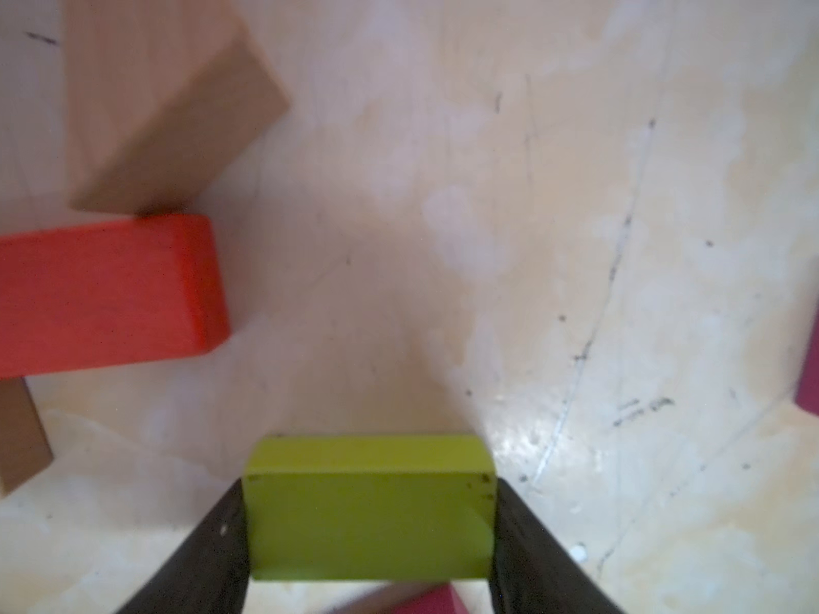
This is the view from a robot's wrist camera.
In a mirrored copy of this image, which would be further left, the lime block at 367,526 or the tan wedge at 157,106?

the lime block

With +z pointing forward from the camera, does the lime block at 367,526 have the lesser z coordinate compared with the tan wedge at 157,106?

no

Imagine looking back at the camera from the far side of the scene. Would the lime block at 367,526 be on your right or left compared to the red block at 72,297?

left

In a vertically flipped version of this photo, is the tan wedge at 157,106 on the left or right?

left

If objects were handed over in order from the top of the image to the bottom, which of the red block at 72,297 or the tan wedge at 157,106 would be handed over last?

the red block

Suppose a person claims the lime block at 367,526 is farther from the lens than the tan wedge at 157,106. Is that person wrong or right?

right

